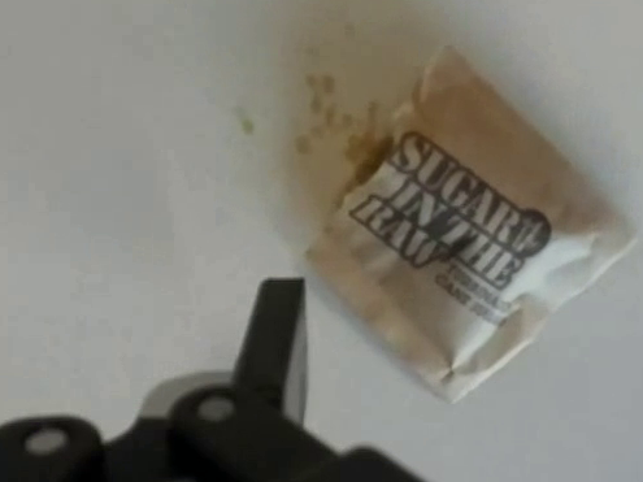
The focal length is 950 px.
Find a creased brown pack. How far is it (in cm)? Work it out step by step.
Location: (465, 237)
Endpoints: (365, 318), (544, 139)
Apparent size = sqrt((544 - 365)^2 + (318 - 139)^2) = 253 px
Real size: about 4.7 cm
Distance from the camera = focal length * real size / apparent size = 950 * 4.7 / 253 = 17.6 cm
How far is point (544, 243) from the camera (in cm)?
17.8
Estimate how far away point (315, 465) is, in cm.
9.8
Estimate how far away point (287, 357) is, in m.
0.130
